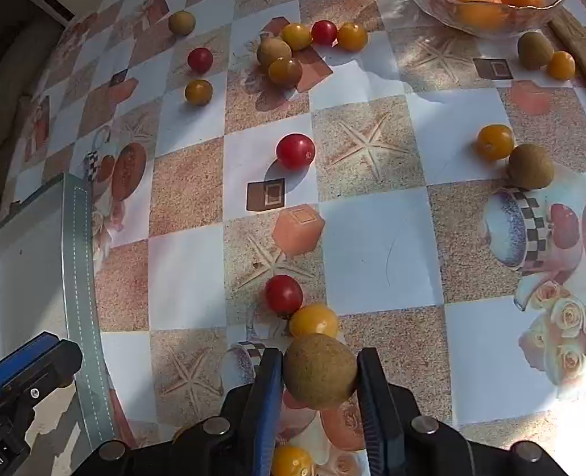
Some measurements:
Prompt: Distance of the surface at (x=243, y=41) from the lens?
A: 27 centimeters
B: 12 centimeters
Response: A

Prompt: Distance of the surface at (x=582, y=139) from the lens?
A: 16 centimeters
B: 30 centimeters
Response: A

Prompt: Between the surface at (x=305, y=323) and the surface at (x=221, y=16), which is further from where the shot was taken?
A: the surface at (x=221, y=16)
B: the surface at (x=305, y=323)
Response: A

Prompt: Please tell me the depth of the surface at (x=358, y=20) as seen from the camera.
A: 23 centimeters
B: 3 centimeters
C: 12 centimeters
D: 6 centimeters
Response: A

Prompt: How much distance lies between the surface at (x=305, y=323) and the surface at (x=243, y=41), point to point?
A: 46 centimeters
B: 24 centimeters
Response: B

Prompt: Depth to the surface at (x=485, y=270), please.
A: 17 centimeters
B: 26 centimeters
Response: A

